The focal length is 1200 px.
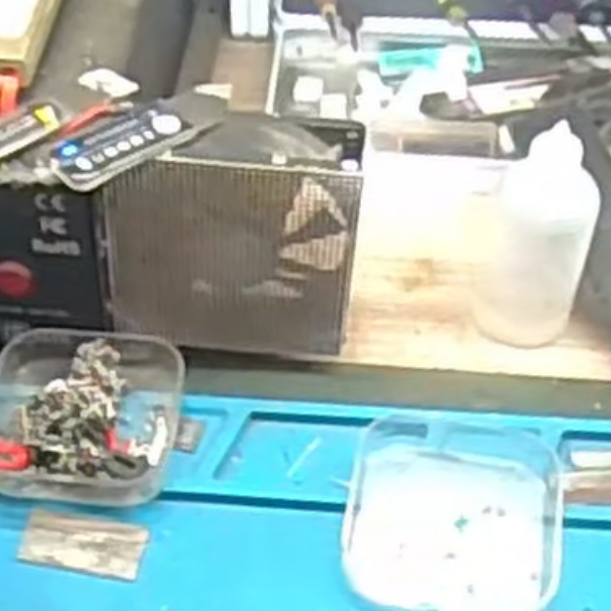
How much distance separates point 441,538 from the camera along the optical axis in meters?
0.367

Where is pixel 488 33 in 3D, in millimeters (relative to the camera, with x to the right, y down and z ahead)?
(81, -121, 554)

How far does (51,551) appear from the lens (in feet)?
1.186

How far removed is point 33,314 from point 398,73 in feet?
0.732

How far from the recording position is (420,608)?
35.5cm

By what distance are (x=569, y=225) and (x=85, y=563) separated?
195 mm

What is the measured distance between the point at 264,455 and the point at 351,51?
0.230 meters

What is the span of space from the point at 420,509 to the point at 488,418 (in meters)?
0.047

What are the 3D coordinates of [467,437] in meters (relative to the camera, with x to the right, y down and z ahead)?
(0.052, 0.043, 0.394)

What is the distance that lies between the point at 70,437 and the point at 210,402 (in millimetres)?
54

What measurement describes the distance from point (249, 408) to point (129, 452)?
0.047 meters

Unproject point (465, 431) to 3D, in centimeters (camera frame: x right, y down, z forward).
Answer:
(5.2, 4.1, 39.6)

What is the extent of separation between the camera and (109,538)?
1.200 feet

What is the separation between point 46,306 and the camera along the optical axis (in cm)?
39.5

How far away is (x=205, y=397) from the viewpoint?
40.7 cm

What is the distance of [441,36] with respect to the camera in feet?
1.840

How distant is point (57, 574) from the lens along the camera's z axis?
356 mm

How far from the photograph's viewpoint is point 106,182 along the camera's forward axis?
355mm
